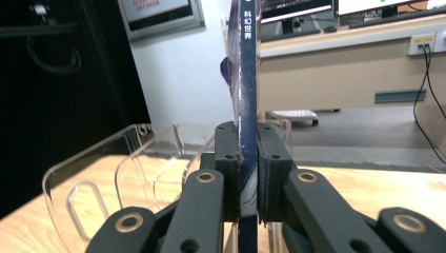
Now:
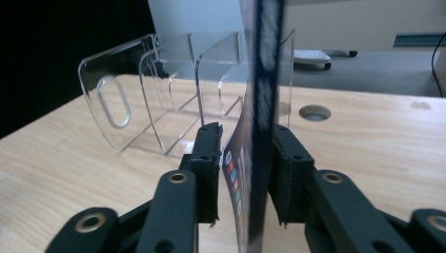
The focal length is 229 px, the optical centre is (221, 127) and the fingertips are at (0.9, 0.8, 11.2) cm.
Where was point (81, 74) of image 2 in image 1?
[46, 184]
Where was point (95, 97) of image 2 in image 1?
[62, 205]
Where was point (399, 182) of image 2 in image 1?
out of view
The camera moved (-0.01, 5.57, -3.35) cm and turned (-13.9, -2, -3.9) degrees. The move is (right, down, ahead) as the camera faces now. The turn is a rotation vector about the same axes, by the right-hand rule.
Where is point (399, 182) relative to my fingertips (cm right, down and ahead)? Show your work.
In image 1: out of view, so can't triangulate
Depth by eye ≈ 24.5 cm
Right of the camera ≈ 19.2 cm
Down from the camera ≈ 6.0 cm
Offset = (right, down, depth) - fingertips = (19.2, 6.0, 24.5) - (0.9, 0.8, 11.2) = (18.3, 5.2, 13.3) cm
Between the fingers? no
